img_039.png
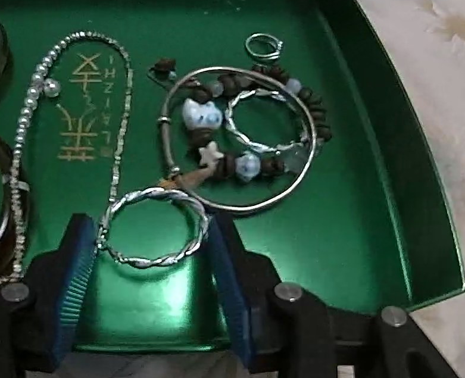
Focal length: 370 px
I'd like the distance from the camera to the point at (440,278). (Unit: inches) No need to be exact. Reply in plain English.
5 inches.
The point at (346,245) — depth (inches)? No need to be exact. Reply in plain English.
I'd say 6 inches.
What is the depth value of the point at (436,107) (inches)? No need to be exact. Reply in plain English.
About 8 inches.
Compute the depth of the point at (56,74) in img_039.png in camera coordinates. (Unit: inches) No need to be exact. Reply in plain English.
Somewhere near 6 inches.
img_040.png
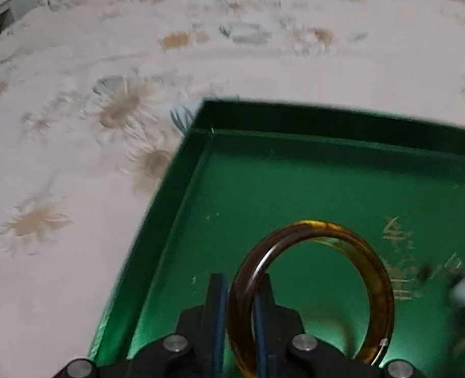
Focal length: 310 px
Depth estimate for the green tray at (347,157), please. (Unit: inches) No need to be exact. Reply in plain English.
The camera is 9 inches from the green tray at (347,157).
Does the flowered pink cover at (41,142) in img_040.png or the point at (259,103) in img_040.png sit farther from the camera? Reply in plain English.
The flowered pink cover at (41,142) in img_040.png sits farther back.
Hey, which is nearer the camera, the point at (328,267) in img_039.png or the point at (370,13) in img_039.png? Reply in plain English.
The point at (328,267) in img_039.png is closer.
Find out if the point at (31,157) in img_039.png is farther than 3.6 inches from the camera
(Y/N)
Y
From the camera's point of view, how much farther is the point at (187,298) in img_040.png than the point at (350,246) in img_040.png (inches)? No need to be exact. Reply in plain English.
The point at (187,298) in img_040.png is 2 inches farther back.
